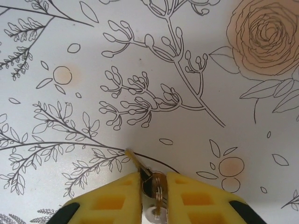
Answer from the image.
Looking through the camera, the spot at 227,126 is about 88 mm away.
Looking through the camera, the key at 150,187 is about 93 mm away.
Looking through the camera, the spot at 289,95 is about 84 mm away.
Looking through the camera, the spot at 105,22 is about 81 mm away.
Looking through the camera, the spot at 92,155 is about 92 mm away.
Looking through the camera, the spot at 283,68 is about 82 mm away.
